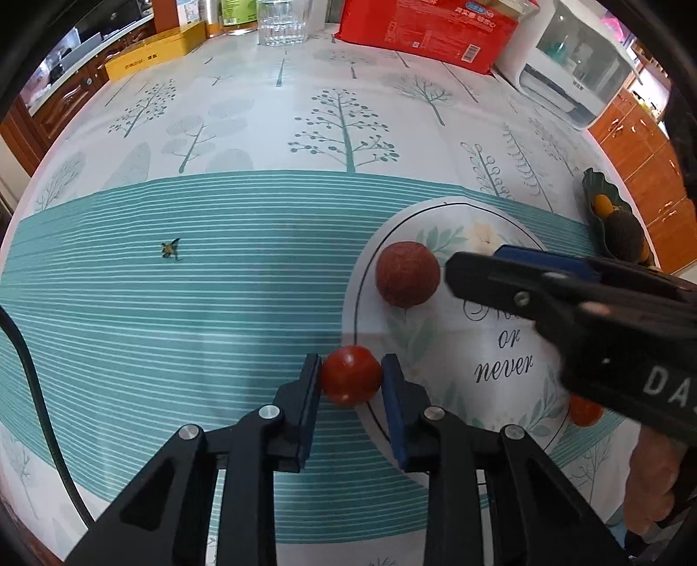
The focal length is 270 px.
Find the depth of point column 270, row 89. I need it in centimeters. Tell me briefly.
Depth: 20.2cm.
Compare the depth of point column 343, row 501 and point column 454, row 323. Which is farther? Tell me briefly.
That would be point column 454, row 323.
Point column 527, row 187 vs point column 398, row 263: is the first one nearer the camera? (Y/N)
N
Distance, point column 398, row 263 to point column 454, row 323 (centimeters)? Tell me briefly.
Around 5.5cm, point to point.
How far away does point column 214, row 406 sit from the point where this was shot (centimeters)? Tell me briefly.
Its depth is about 11.4cm.
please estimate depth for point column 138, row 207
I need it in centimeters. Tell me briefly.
I'd estimate 14.2cm.
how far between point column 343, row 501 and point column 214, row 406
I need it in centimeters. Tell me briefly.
About 8.2cm apart.
